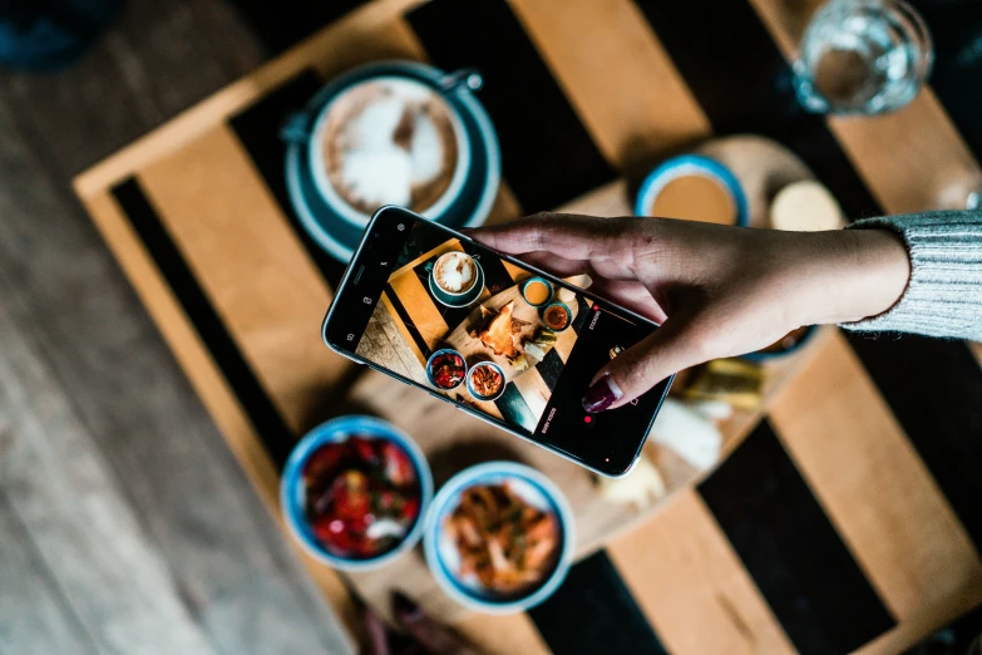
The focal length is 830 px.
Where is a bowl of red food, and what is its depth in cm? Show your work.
Pixel: (356, 492)
Edge pixels: (351, 570), (361, 417)
Size in the image = √((361 - 351)² + (570 - 417)²) = 153 px
True size ≈ 10.1 cm
Distance = focal length · true size / size in the image = 830 · 10.1 / 153 = 54.8 cm
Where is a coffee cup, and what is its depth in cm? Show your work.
Pixel: (390, 146)
Edge pixels: (310, 172), (463, 124)
Size in the image = √((463 - 310)² + (172 - 124)²) = 160 px
True size ≈ 10.1 cm
Distance = focal length · true size / size in the image = 830 · 10.1 / 160 = 52.4 cm
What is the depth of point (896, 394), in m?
0.599
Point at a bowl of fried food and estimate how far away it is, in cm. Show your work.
Pixel: (499, 537)
Edge pixels: (487, 612), (513, 463)
Size in the image = √((513 - 487)² + (612 - 463)²) = 151 px
True size ≈ 10.1 cm
Distance = focal length · true size / size in the image = 830 · 10.1 / 151 = 55.5 cm
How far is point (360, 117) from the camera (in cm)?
52.2
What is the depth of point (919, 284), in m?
0.437
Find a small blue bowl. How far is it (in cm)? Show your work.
Pixel: (299, 489)
Edge pixels: (300, 543), (398, 429)
Size in the image = √((398 - 300)² + (543 - 429)²) = 150 px
True size ≈ 9.8 cm
Distance = focal length · true size / size in the image = 830 · 9.8 / 150 = 54.2 cm
